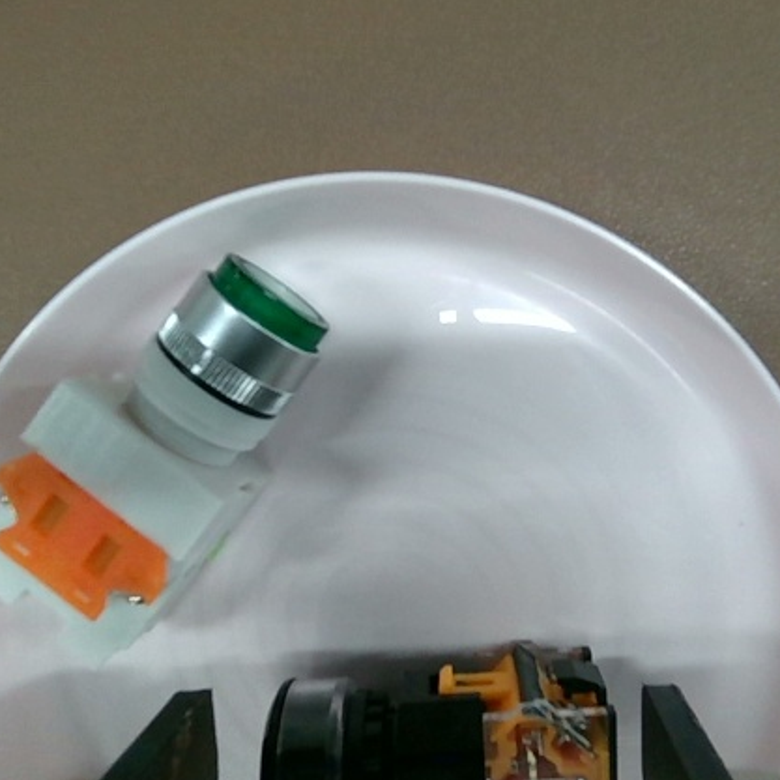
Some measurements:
Question: Trimming a strip off just one side edge, which side, right or left, would you crop to cut out the green cap located at (x=270, y=303) but keep the orange switch located at (x=455, y=771)?
Answer: left

Question: Suppose the picture is drawn on a screen starting at its bottom row. Which shows up first, the orange switch located at (x=455, y=771) or the green cap located at (x=270, y=303)?
Answer: the orange switch

Question: In the camera's view, which way would the green cap located at (x=270, y=303) need to slide to line up with the orange switch located at (x=455, y=771): left or right?
Answer: right

